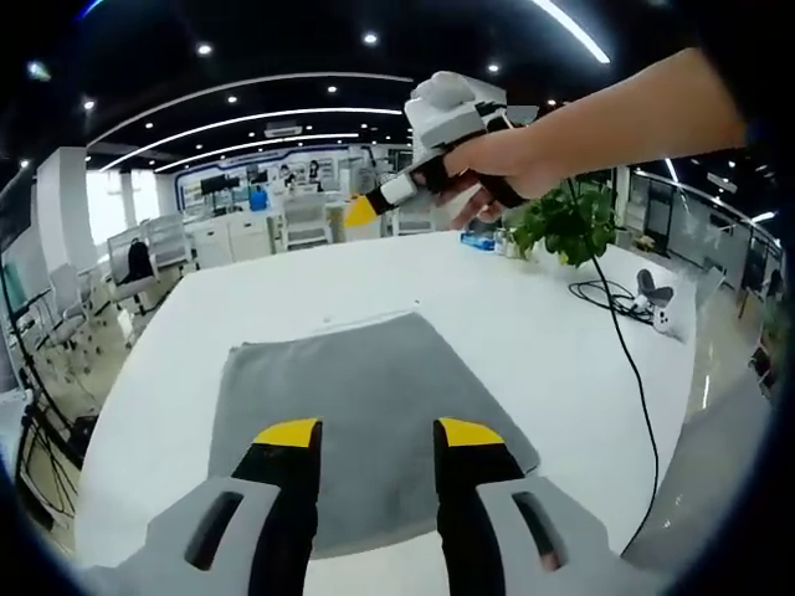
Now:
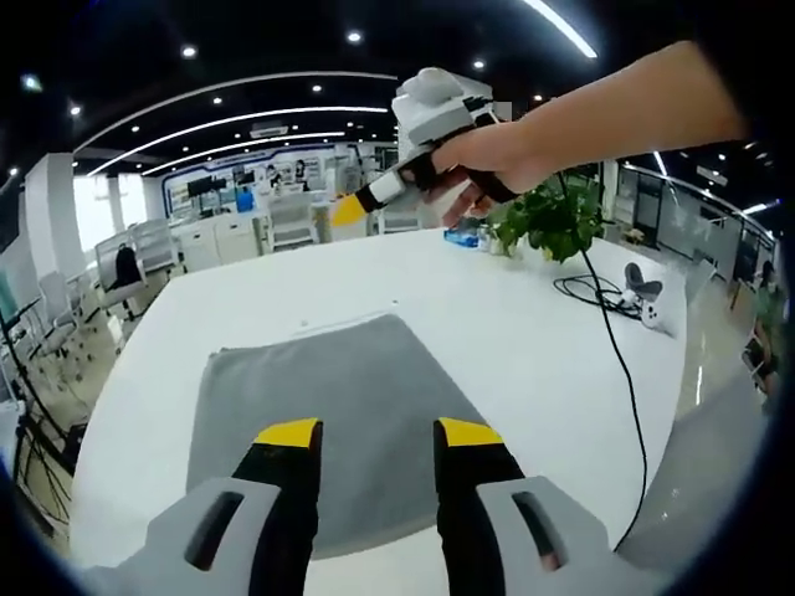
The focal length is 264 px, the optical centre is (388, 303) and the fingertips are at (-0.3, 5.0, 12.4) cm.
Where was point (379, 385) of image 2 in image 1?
[403, 382]
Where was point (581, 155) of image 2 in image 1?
[592, 161]
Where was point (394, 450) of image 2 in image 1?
[418, 447]
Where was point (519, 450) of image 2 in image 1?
[543, 450]
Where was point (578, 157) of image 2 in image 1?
[588, 163]
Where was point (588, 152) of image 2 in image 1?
[598, 158]
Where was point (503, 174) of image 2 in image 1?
[514, 179]
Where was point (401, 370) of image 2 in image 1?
[425, 368]
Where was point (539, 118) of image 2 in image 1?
[551, 123]
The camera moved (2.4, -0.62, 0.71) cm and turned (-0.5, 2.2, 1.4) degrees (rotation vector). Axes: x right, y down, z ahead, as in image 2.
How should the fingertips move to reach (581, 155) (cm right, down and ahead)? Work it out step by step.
In image 1: (592, 161)
Lens distortion: too large to triangulate
Estimated depth ≈ 13.9 cm
Right of the camera ≈ 15.0 cm
Down from the camera ≈ -11.5 cm
From the fingertips = (right, down, depth) - fingertips = (15.0, -11.5, 13.9) - (-0.3, 5.0, 12.4) = (15.3, -16.5, 1.5) cm
Is that point where the fingertips would close? no
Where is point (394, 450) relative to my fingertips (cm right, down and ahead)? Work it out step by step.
In image 1: (418, 447)
Lens distortion: too large to triangulate
Estimated depth ≈ 26.2 cm
Right of the camera ≈ 0.6 cm
Down from the camera ≈ 16.3 cm
From the fingertips = (right, down, depth) - fingertips = (0.6, 16.3, 26.2) - (-0.3, 5.0, 12.4) = (0.9, 11.3, 13.8) cm
Is that point where the fingertips would close? no
